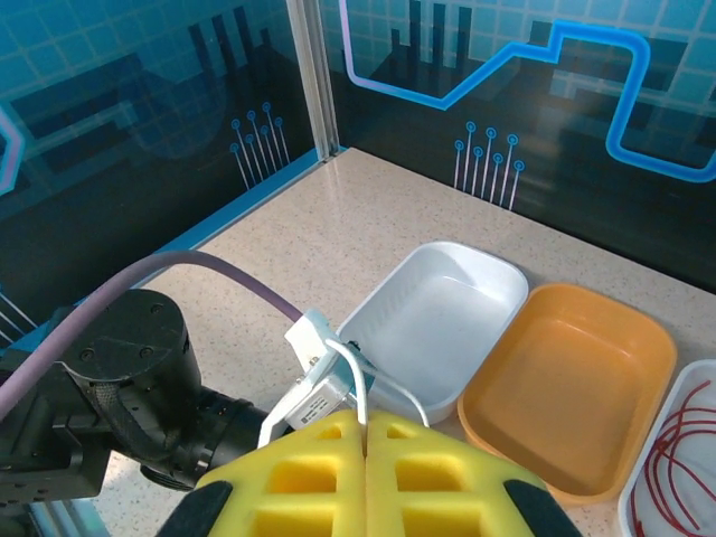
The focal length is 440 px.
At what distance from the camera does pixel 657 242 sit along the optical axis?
23.75 inches

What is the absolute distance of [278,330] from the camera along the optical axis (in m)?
0.61

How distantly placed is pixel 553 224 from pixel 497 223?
0.09 metres

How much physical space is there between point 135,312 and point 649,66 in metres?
0.58

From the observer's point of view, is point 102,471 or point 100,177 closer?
point 102,471

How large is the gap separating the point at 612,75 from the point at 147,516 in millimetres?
731

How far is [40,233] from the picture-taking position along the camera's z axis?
0.62 metres

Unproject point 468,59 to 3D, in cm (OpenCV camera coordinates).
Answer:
(15.9, -31.3, 63.8)

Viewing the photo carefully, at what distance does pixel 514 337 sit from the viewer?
53.2 centimetres

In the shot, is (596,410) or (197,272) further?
(197,272)

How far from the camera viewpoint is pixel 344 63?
812mm

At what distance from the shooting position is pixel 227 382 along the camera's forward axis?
0.57m

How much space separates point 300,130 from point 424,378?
1.979 ft

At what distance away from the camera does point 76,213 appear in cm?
64.8

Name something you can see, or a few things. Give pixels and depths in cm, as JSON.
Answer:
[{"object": "orange tray", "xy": [559, 380], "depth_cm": 51.7}]

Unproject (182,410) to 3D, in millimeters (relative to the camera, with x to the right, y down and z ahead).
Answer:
(-98, 76, 243)

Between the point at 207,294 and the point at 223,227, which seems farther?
the point at 223,227

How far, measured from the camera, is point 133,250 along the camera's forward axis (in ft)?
2.45
